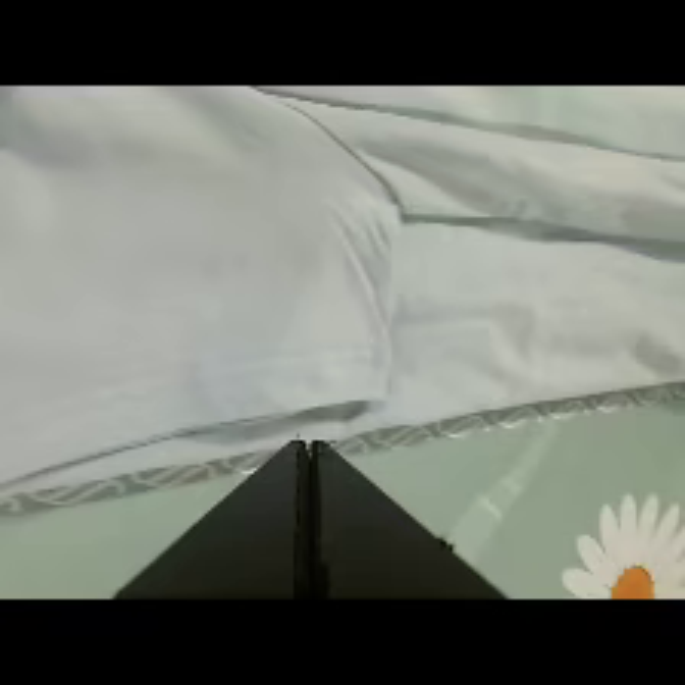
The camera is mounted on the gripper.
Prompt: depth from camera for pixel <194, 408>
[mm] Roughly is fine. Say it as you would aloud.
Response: two hundred seventy-five millimetres

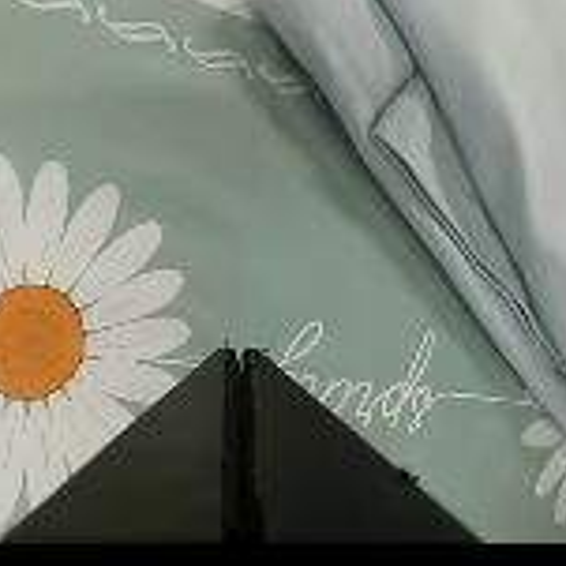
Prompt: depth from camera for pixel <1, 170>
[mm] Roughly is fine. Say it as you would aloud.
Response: two hundred eighty-five millimetres

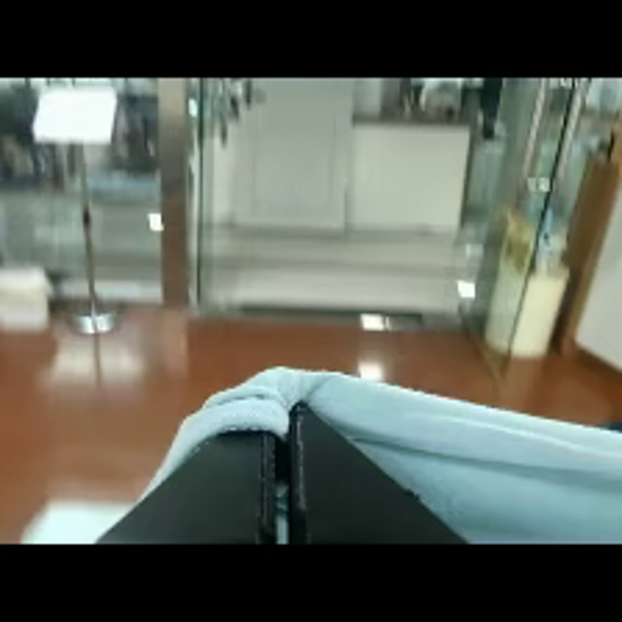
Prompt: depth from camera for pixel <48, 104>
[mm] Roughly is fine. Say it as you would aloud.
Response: one thousand three hundred eighteen millimetres

